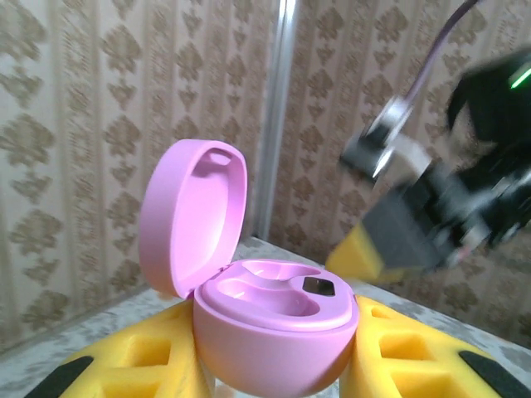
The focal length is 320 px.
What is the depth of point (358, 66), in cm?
73.3
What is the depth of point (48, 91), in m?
0.44
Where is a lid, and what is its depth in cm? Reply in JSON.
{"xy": [192, 211], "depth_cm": 9.6}
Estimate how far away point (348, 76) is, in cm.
75.1
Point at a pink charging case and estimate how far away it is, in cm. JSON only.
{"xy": [275, 322], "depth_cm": 6.3}
